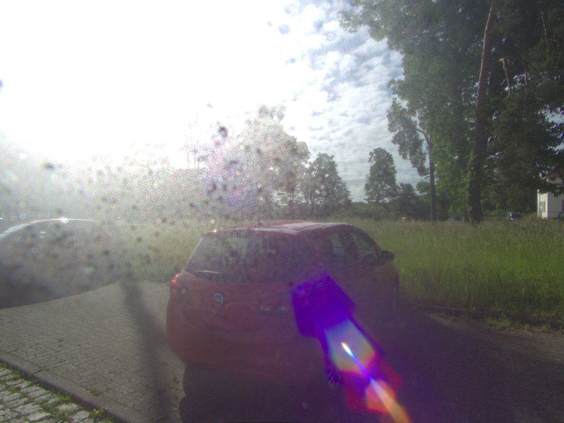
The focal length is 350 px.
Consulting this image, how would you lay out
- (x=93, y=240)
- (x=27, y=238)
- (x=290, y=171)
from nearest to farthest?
(x=27, y=238)
(x=93, y=240)
(x=290, y=171)

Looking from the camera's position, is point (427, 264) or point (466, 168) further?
point (466, 168)

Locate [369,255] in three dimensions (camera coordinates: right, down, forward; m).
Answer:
(1.04, 0.51, 4.22)

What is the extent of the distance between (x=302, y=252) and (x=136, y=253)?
9158 millimetres

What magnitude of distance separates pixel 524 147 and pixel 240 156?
45216mm

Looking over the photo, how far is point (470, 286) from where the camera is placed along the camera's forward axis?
5.70 m

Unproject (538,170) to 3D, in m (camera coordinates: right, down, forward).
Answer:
(12.70, -1.94, 18.03)

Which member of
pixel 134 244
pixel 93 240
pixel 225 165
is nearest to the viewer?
pixel 93 240

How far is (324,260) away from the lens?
306cm

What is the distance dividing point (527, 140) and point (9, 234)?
811 inches

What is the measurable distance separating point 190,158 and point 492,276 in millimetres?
53039

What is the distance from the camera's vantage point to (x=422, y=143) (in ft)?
143

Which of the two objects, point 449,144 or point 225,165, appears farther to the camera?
point 225,165

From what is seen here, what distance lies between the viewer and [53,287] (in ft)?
24.1

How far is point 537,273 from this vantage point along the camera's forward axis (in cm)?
583

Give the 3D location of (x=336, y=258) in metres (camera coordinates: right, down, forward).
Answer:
(0.52, 0.43, 3.34)

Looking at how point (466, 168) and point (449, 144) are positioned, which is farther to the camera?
point (466, 168)

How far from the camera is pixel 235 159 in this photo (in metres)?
58.3

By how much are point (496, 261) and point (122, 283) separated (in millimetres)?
7639

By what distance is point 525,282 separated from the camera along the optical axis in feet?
18.5

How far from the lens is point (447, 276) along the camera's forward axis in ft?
19.8

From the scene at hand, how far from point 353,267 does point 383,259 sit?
1140mm

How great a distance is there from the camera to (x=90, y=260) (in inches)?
344
